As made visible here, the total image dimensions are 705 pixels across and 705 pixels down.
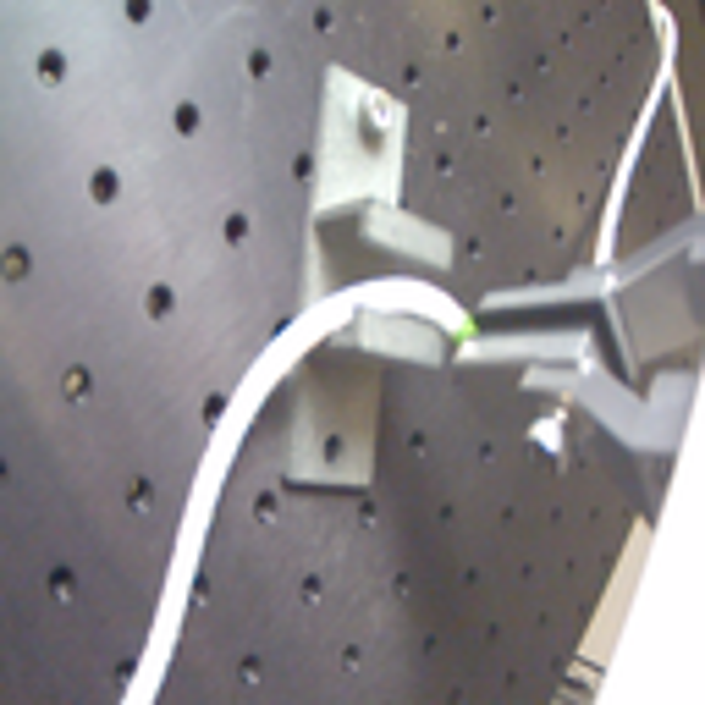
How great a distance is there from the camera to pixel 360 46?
0.551ft

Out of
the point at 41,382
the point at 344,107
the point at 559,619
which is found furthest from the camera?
the point at 559,619

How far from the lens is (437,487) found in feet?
0.63

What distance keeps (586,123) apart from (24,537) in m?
0.25

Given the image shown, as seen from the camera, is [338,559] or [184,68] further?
[338,559]

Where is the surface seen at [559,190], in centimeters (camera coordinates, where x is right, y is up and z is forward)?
(8.6, 5.3, 23.3)

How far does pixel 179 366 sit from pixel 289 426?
33mm

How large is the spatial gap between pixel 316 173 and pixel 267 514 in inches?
2.85

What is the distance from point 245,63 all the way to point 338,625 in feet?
0.41

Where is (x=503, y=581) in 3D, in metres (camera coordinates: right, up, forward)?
(0.057, -0.066, 0.217)

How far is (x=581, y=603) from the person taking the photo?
258 mm

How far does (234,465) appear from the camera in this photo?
0.15m

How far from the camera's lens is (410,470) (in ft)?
0.60

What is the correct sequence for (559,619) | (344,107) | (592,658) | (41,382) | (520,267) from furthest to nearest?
(592,658)
(559,619)
(520,267)
(344,107)
(41,382)

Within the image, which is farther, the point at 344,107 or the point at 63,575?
the point at 344,107

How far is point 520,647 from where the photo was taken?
0.23 meters

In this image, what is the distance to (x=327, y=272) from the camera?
16.0 cm

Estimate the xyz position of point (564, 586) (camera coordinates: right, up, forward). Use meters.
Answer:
(0.094, -0.079, 0.246)

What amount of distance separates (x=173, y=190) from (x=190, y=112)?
0.02 meters

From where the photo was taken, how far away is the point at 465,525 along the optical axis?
202 mm

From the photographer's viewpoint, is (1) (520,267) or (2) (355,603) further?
(1) (520,267)

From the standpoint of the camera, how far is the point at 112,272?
0.13m

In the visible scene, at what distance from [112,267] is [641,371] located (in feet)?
0.86
